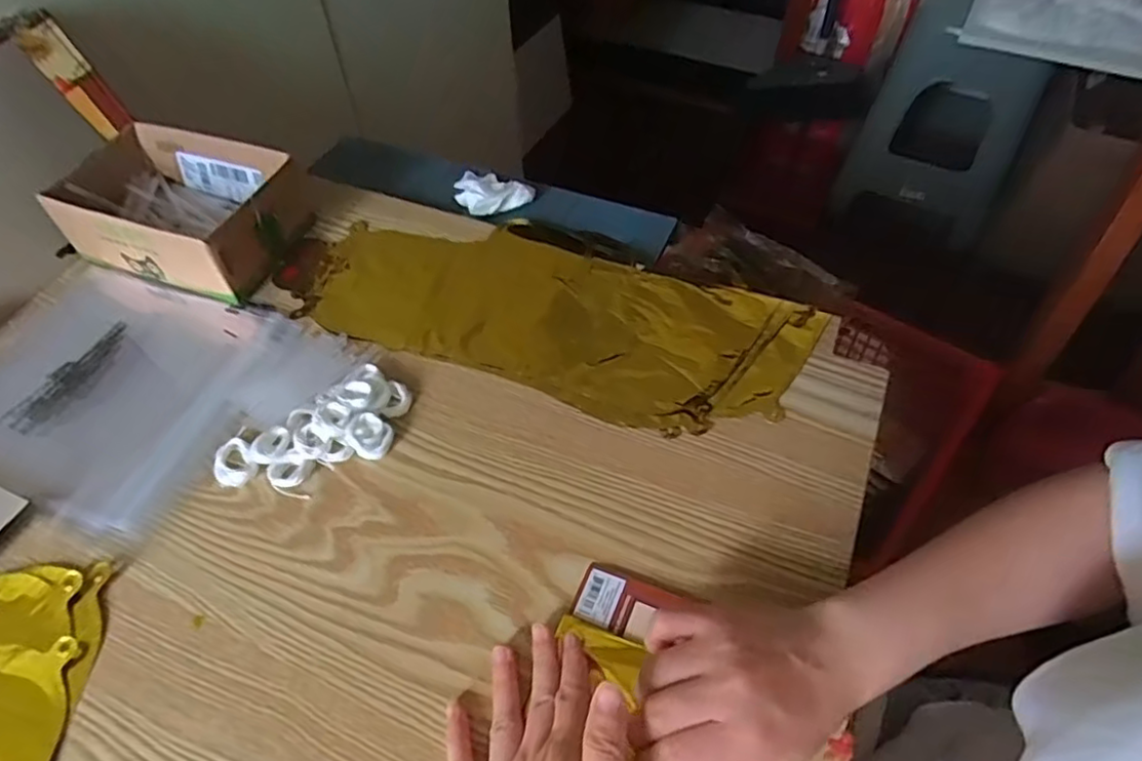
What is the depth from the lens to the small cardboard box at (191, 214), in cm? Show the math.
Edge pixels: (71, 171), (300, 236)
Actual span parallel to the image plane ~ 22.3 cm
Span in pixels = sqrt((300 - 71)**2 + (236 - 171)**2) = 238 px
Focal length ~ 660 px
Distance = focal length * actual span / span in pixels = 660 * 22.3 / 238 = 61.8 cm
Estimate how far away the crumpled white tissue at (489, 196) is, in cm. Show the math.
Edge pixels: (453, 186), (535, 195)
Actual span parallel to the image plane ~ 8.3 cm
Span in pixels = sqrt((535 - 453)**2 + (195 - 186)**2) = 82 px
Distance = focal length * actual span / span in pixels = 660 * 8.3 / 82 = 66.8 cm
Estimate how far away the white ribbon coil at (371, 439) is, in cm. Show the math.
Edge pixels: (348, 423), (389, 450)
Actual span parallel to the image plane ~ 3.5 cm
Span in pixels = sqrt((389 - 348)**2 + (450 - 423)**2) = 49 px
Distance = focal length * actual span / span in pixels = 660 * 3.5 / 49 = 47.1 cm
